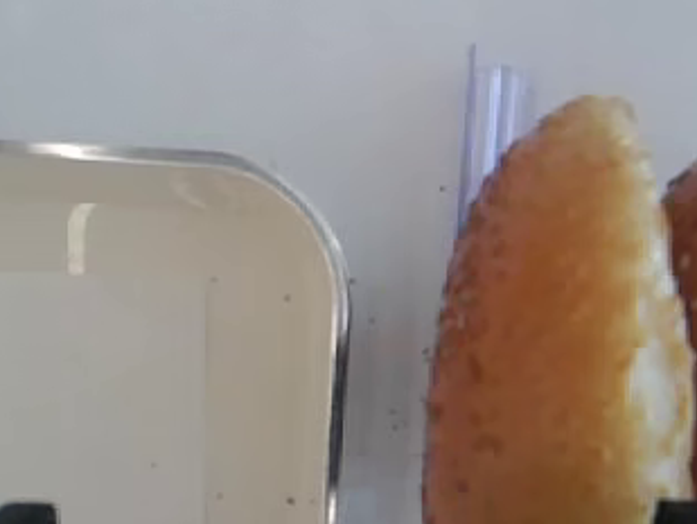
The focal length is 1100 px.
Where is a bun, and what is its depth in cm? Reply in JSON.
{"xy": [562, 396], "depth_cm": 13.0}
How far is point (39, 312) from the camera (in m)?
0.24
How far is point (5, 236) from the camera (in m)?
0.24
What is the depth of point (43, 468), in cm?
24.2
